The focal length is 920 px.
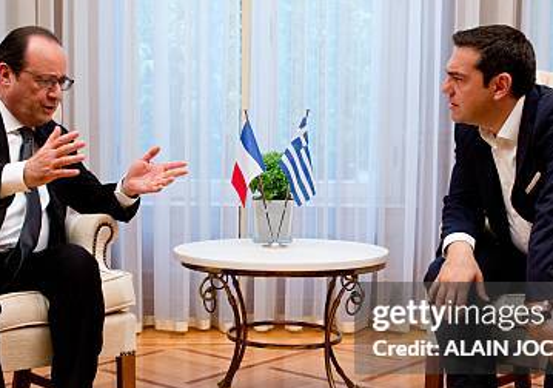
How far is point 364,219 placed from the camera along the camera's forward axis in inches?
157

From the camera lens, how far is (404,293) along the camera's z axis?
13.1ft

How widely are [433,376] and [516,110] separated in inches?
30.2

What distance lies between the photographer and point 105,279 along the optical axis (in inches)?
93.9

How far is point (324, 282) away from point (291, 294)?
15 centimetres

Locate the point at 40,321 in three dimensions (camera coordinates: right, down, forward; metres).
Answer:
(-0.57, 0.31, 2.23)

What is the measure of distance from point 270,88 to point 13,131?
1.65m

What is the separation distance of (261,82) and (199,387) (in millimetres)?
1416

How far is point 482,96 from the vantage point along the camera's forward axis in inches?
89.9

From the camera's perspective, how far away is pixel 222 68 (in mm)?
3949

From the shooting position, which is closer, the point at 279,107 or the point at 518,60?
the point at 518,60

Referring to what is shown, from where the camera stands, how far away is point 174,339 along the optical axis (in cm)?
387

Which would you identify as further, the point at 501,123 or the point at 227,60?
the point at 227,60

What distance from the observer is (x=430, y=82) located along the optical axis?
392 cm

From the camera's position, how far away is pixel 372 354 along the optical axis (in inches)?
144

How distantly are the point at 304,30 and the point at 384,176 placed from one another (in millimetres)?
706

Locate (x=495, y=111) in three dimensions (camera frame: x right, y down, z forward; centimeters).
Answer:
(54, -20, 230)

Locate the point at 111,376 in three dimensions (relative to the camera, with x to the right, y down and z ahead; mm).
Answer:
(-582, 645, 3232)

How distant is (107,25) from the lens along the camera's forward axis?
3.92 metres

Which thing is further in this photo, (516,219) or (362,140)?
(362,140)

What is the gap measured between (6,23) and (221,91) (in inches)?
37.3
